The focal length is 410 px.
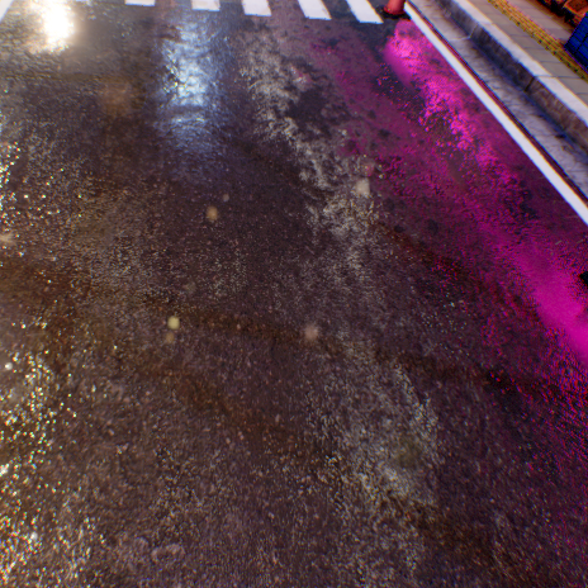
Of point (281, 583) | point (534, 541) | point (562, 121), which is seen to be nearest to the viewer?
point (281, 583)

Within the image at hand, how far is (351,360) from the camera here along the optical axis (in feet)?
7.62

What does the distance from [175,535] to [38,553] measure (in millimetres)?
523

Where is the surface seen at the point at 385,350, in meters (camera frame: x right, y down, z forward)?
(0.51, 0.31, 2.40)

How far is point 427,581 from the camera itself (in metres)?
1.81

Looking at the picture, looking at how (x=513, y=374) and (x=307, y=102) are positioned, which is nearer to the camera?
(x=513, y=374)

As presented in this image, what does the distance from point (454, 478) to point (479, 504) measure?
0.14m

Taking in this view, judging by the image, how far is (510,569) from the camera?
1.91m

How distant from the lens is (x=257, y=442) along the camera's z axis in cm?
197

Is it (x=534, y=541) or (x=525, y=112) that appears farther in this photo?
(x=525, y=112)

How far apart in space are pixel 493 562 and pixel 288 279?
5.40ft

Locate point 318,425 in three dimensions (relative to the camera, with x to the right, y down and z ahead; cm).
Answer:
(11, 64, 208)

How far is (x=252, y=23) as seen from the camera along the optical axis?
470cm

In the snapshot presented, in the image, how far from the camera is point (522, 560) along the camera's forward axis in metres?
1.94

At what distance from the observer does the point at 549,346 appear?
265 cm

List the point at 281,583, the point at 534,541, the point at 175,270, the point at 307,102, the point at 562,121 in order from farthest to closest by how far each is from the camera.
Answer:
the point at 562,121
the point at 307,102
the point at 175,270
the point at 534,541
the point at 281,583

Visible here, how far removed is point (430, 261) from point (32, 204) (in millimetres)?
2718

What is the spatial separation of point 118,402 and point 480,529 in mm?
1747

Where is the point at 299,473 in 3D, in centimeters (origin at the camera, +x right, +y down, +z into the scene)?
(1, 81, 194)

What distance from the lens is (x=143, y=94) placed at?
11.3ft

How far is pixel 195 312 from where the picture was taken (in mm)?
2296

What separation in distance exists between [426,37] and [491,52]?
2.68 ft
